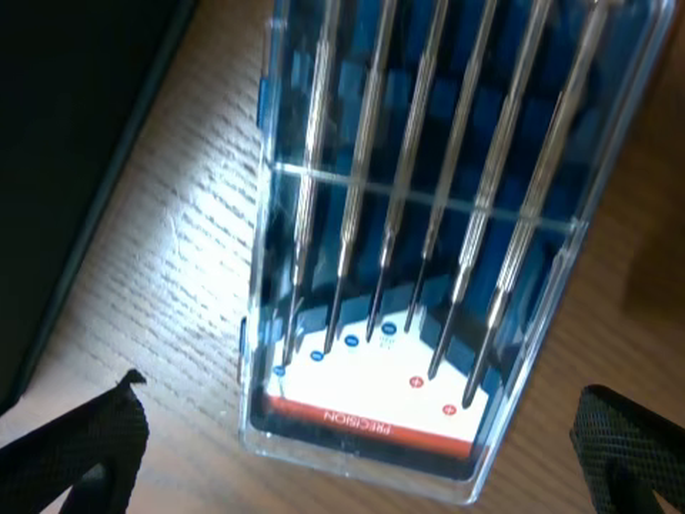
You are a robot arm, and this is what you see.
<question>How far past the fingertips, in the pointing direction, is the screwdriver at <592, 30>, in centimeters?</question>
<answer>2.9</answer>
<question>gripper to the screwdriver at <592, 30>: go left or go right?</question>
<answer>right</answer>
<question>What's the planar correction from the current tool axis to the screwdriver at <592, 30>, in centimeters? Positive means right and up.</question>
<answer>(4.7, 7.4)</answer>
